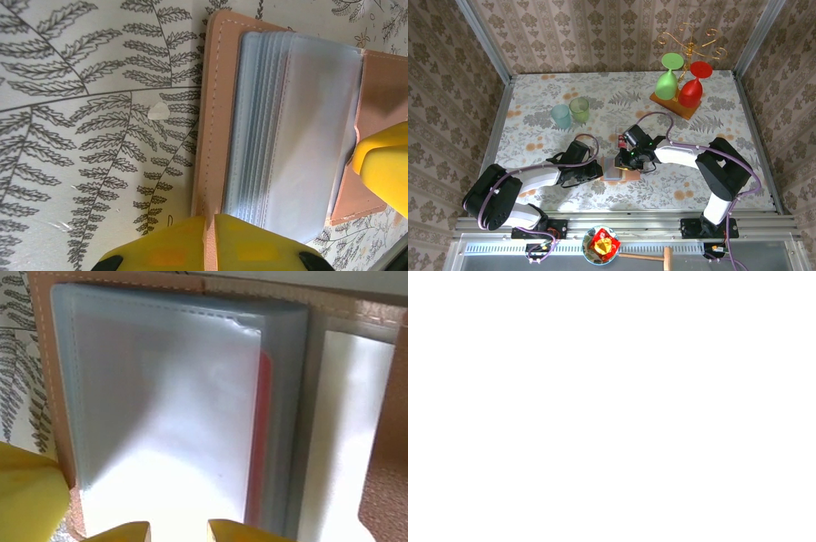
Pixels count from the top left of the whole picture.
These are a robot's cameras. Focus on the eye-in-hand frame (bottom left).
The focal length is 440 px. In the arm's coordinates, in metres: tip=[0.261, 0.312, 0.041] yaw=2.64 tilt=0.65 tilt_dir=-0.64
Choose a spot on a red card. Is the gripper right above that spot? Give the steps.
Red card: pixel (264, 432)
Where the gripper would land: (212, 509)
Error right in the image ≈ 0.011 m
Error up in the image ≈ 0.023 m
Image right, in the arm's axes = (cos(yaw), sin(yaw)) = (cos(2.64), sin(2.64)) = (-0.877, 0.481)
Image up, in the arm's axes = (-sin(yaw), cos(yaw)) = (-0.481, -0.877)
Move = error right × image right + error up × image up = 0.011 × (-0.877, 0.481) + 0.023 × (-0.481, -0.877) = (-0.021, -0.015) m
Goal = tip + move = (0.261, 0.312) + (-0.021, -0.015) = (0.240, 0.297) m
Length of the move = √((-0.021)² + (-0.015)²) = 0.026 m
Lined up (within 0.02 m)? 0.026 ≥ 0.02, so no
